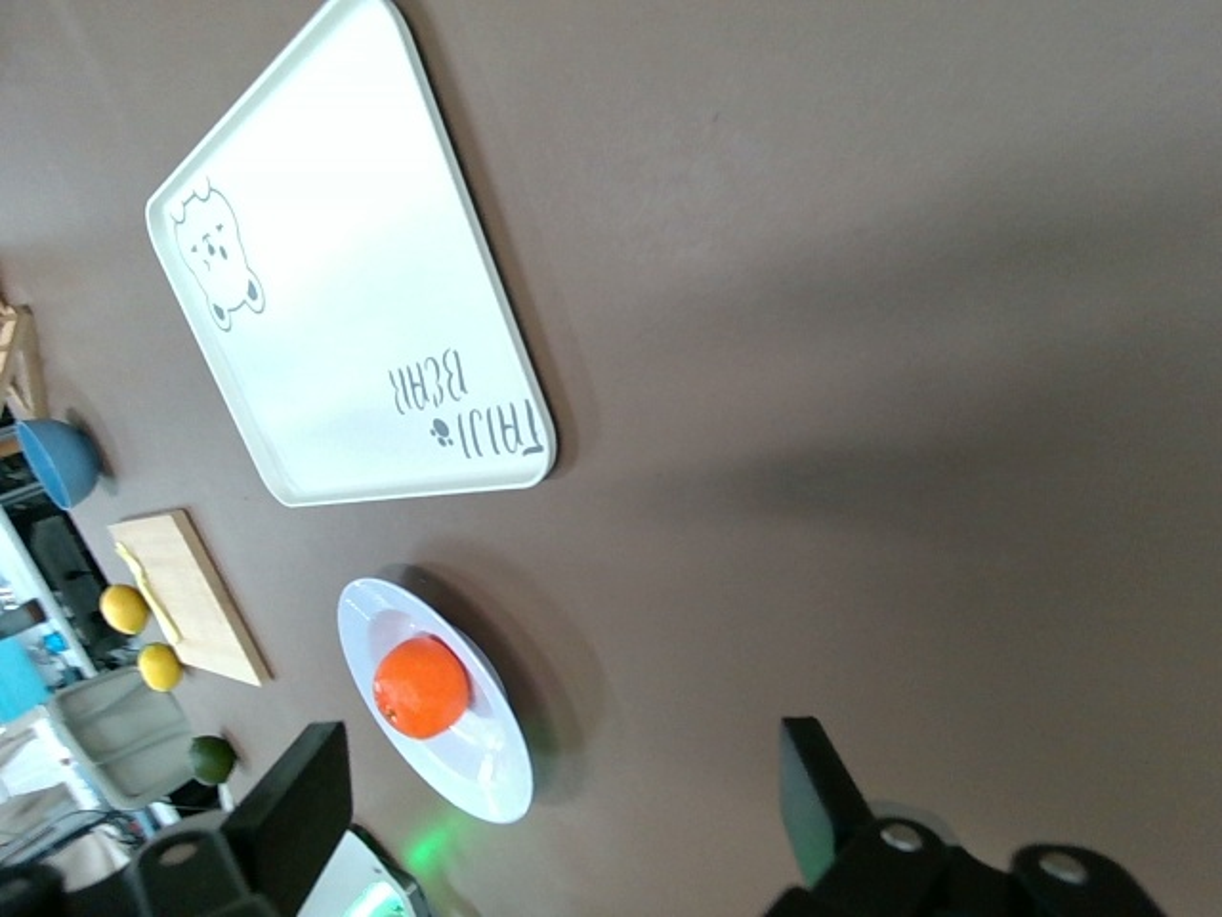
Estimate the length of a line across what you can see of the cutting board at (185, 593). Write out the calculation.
Actual span ≈ 23.9 cm
Edge pixels: (146, 518), (229, 677)
Span in the image = √((229 − 146)² + (677 − 518)²) = 179 px
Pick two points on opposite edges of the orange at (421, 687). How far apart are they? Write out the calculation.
Actual span ≈ 7.0 cm
Edge pixels: (388, 654), (454, 720)
Span in the image = √((454 − 388)² + (720 − 654)²) = 93 px
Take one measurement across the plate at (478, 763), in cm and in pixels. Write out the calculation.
Actual span ≈ 21.4 cm
Edge pixels: (353, 583), (522, 815)
Span in the image = √((522 − 353)² + (815 − 583)²) = 287 px
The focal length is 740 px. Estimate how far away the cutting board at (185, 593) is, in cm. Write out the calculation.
Depth = focal length × actual span ÷ span in the image = 740 × 23.9 ÷ 179 = 98.8 cm
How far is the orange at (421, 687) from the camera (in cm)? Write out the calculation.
Depth = focal length × actual span ÷ span in the image = 740 × 7.0 ÷ 93 = 55.7 cm
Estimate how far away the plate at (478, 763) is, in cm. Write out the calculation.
Depth = focal length × actual span ÷ span in the image = 740 × 21.4 ÷ 287 = 55.2 cm
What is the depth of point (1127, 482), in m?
0.240
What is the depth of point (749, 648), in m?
0.378
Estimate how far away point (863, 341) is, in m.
0.276
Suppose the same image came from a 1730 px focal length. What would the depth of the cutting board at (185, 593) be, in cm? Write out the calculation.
Depth = focal length × actual span ÷ span in the image = 1730 × 23.9 ÷ 179 = 231.0 cm
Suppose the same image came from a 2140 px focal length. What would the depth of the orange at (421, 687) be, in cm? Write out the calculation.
Depth = focal length × actual span ÷ span in the image = 2140 × 7.0 ÷ 93 = 161.1 cm
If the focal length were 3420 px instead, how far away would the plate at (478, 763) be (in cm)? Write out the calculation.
Depth = focal length × actual span ÷ span in the image = 3420 × 21.4 ÷ 287 = 255.0 cm
